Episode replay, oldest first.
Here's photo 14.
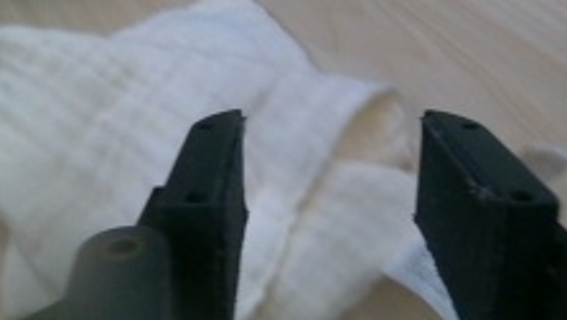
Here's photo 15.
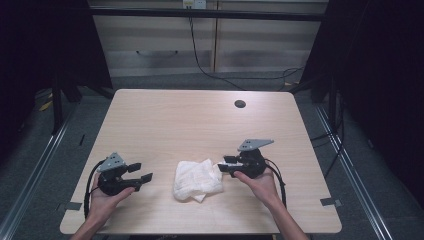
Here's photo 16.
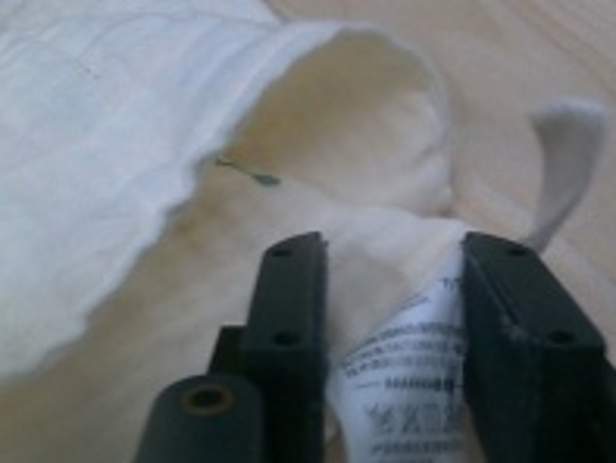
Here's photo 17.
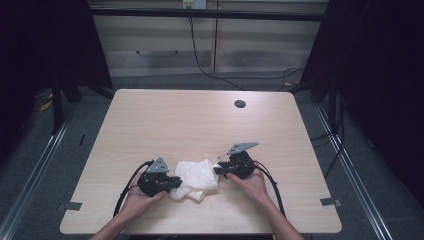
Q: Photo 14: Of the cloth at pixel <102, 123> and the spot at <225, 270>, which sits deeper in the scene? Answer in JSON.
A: {"result": "cloth at pixel <102, 123>"}
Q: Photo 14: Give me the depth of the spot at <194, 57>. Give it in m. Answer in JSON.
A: {"result_m": 0.220}
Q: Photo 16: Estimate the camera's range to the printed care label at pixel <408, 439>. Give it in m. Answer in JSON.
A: {"result_m": 0.087}
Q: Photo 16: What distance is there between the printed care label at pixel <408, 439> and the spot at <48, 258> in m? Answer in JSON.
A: {"result_m": 0.057}
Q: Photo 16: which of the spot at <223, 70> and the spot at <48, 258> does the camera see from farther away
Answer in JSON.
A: {"result": "spot at <223, 70>"}
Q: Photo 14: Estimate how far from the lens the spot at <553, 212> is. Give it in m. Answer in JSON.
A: {"result_m": 0.068}
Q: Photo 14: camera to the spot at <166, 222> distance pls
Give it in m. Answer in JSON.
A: {"result_m": 0.074}
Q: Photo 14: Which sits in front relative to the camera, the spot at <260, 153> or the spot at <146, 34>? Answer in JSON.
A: {"result": "spot at <260, 153>"}
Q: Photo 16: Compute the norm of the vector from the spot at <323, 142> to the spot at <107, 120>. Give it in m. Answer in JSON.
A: {"result_m": 0.038}
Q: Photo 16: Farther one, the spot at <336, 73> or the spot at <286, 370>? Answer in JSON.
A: {"result": "spot at <336, 73>"}
